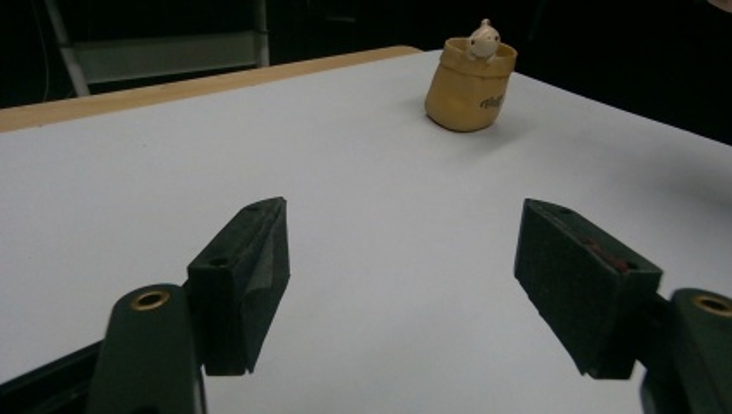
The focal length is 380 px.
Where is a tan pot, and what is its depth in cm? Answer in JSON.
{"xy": [466, 95], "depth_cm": 36.6}
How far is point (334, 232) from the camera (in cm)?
25.1
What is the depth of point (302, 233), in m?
0.246
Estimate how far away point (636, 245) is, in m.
0.277
